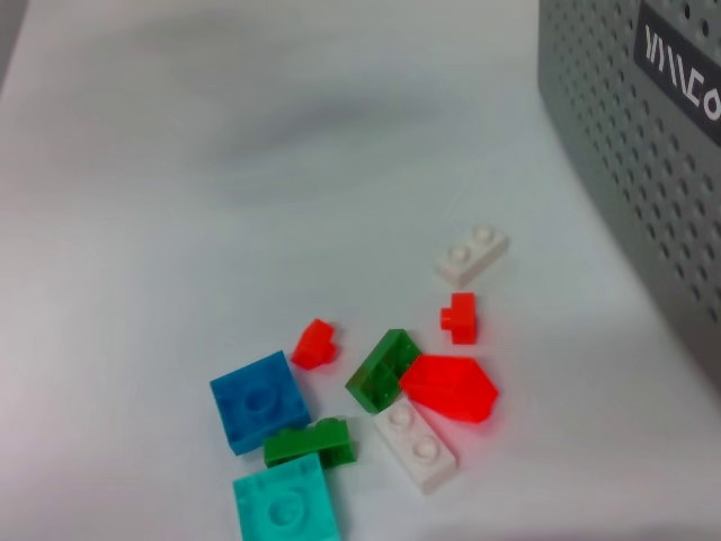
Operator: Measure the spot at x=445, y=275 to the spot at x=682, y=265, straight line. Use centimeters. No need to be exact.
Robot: About 10cm apart.
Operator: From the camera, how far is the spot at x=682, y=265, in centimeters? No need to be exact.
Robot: It's roughly 24cm from the lens.
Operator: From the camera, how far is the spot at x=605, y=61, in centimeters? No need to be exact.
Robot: I'd estimate 26cm.
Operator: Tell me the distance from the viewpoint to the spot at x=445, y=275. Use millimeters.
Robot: It's about 302mm away.
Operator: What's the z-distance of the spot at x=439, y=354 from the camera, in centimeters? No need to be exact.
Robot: I'd estimate 28cm.
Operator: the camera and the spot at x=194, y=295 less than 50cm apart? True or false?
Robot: true
